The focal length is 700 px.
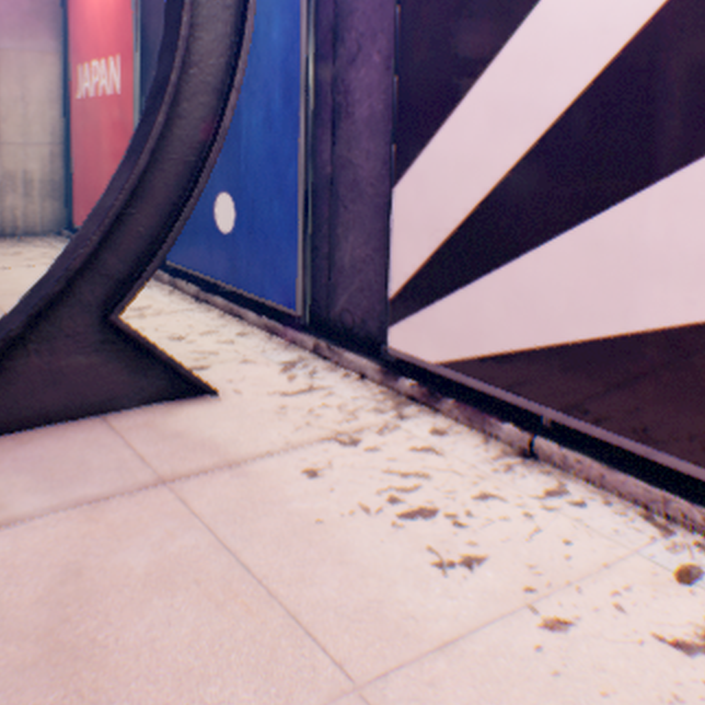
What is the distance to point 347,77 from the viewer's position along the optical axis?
4.97 metres

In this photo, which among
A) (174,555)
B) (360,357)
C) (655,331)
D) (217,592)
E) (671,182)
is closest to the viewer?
(217,592)

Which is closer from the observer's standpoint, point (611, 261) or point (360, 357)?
point (611, 261)

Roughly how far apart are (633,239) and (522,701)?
6.60 feet

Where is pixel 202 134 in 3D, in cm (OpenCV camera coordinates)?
(-95, -138, 420)

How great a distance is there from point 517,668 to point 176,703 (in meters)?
1.12

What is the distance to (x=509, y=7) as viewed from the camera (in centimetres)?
367

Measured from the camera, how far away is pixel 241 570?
3.00 meters

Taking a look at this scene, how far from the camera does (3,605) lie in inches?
105

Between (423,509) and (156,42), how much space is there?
6.32 meters

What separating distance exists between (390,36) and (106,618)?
12.5ft

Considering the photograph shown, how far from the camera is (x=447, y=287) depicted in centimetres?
442

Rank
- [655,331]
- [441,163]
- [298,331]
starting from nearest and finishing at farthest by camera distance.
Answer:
[655,331] < [441,163] < [298,331]

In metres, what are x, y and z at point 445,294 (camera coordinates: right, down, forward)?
(0.55, -0.39, 4.45)

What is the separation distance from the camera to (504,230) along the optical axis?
158 inches

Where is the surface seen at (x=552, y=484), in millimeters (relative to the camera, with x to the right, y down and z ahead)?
(963, 611, 3905)

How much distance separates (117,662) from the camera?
247 centimetres

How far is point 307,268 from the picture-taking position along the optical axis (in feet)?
18.4

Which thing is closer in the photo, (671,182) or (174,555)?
(174,555)

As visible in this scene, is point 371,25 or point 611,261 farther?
point 371,25

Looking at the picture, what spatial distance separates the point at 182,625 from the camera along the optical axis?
2671 millimetres

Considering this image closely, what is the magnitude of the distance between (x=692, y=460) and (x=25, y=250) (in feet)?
28.9

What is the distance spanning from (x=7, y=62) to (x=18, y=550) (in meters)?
9.39
